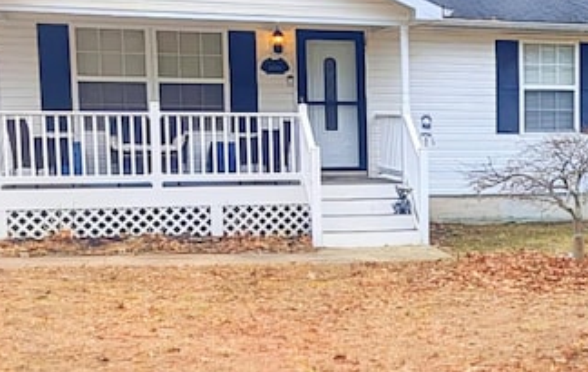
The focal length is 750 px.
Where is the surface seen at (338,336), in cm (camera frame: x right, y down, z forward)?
(33, 107, 545)

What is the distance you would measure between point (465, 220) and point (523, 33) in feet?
9.21

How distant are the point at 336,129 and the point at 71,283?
4.71 meters

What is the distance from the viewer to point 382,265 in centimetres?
793

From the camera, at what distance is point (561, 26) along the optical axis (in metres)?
10.2

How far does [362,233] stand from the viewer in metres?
8.92

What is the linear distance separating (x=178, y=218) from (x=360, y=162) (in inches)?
112

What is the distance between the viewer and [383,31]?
10190mm

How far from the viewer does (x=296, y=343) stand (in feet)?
17.4

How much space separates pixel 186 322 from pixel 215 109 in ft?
16.1

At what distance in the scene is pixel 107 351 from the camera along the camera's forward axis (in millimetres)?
5165

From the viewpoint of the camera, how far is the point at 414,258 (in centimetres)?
816

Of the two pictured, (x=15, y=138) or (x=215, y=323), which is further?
(x=15, y=138)

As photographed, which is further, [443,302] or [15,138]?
[15,138]

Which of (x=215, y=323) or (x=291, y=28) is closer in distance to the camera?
(x=215, y=323)

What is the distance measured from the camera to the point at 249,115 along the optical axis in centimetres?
893

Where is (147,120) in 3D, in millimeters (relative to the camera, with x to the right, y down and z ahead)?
(-1817, -834, 9733)

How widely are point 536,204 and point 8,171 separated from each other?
7051mm

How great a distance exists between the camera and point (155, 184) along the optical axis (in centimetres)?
907

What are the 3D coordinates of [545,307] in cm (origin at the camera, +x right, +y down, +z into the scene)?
(207, 101, 612)

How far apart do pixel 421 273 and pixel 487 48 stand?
14.0 ft

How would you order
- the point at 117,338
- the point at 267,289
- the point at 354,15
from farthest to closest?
the point at 354,15
the point at 267,289
the point at 117,338

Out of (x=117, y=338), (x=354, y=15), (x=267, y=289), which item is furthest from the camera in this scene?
(x=354, y=15)
